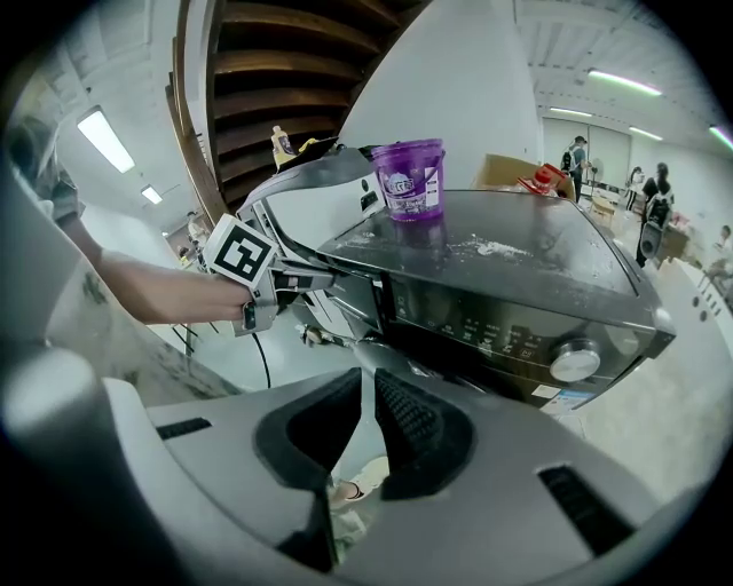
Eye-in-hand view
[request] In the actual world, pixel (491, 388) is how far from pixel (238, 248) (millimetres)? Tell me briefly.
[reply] The vector from pixel (491, 388) to pixel (238, 248) has a length of 437 millimeters.
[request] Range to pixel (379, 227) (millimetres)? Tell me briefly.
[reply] Looking through the camera, pixel (379, 227) is about 424 millimeters away.
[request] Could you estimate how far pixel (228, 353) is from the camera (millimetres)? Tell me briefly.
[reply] The depth of pixel (228, 353) is 1486 millimeters.
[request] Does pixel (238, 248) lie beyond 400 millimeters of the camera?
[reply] No.
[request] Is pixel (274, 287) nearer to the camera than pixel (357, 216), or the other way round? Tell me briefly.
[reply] Between pixel (357, 216) and pixel (274, 287), the one that comes first in depth is pixel (274, 287).
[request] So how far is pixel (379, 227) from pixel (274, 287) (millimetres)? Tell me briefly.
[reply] The distance separating pixel (379, 227) and pixel (274, 287) is roughly 299 millimeters.
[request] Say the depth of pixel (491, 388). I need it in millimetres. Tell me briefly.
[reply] From the lens, pixel (491, 388) is about 240 millimeters away.
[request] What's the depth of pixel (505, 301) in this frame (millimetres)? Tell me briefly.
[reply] The camera sees pixel (505, 301) at a depth of 168 millimeters.
